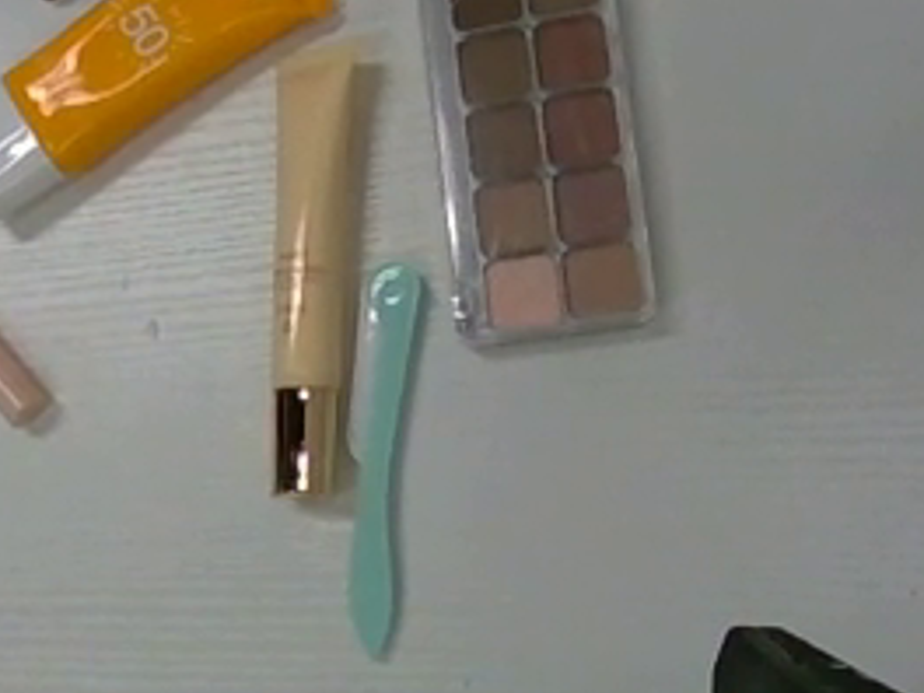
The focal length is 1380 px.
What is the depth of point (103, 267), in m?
0.393
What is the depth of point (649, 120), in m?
0.361
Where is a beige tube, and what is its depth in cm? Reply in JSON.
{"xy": [320, 194], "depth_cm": 36.7}
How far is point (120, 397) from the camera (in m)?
0.389
